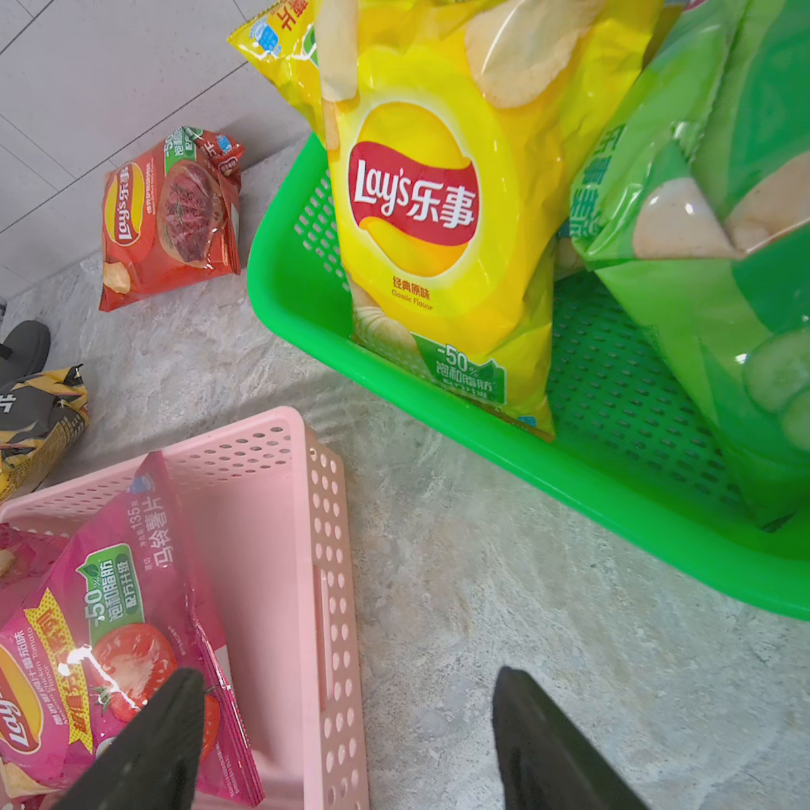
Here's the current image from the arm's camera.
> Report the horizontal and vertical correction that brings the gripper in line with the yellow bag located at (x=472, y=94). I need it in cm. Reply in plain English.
4.4 centimeters to the right and 11.6 centimeters up should do it.
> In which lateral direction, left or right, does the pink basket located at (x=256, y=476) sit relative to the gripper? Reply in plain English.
Going by the photo, left.
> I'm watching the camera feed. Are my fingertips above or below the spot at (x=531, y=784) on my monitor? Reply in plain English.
In the camera image, the fingertips are above the spot at (x=531, y=784).
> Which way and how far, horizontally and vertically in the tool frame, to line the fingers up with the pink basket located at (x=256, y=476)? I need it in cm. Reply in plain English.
In the gripper frame, pointing the fingers straight at the pink basket located at (x=256, y=476) calls for a shift of 7.8 centimeters to the left and 11.1 centimeters down.
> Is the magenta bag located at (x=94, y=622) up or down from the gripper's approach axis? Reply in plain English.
For pointing at the magenta bag located at (x=94, y=622), the required vertical shift in gripper coordinates is down.
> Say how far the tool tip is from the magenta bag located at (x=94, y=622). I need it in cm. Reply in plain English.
The fingertips are 26.1 centimeters from the magenta bag located at (x=94, y=622).
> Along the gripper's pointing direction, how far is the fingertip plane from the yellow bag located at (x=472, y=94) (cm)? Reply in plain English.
I'd say 14.1 centimeters.
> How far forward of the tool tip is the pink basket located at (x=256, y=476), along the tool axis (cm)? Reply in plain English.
Approximately 25.0 centimeters.
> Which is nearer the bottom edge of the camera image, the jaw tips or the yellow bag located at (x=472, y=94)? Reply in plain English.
The jaw tips are closer to the bottom edge than the yellow bag located at (x=472, y=94).
